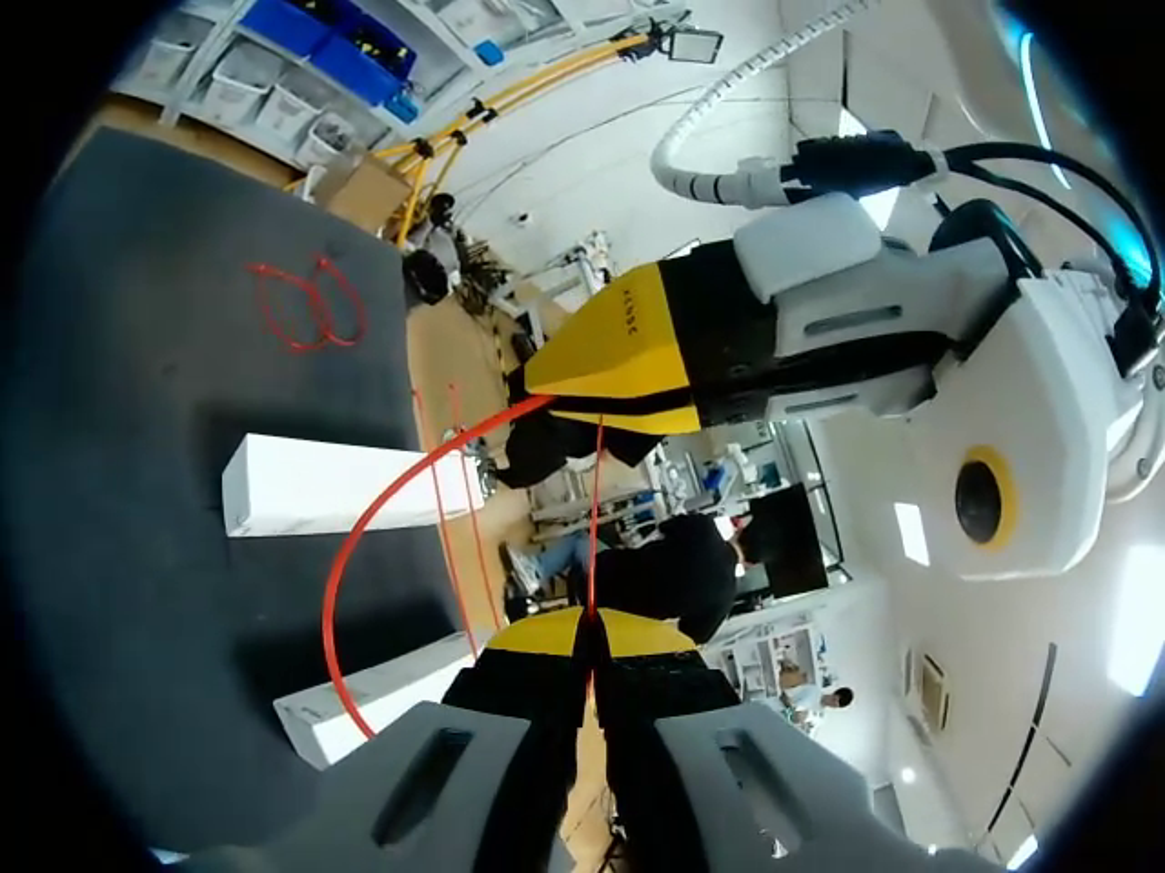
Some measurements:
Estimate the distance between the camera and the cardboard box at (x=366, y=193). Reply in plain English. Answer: 99.0 cm from the camera.
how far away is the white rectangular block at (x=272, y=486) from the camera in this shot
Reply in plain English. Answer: Depth: 20.8 cm.
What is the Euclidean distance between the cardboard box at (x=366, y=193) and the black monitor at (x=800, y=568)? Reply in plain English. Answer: 266.6 cm or so.
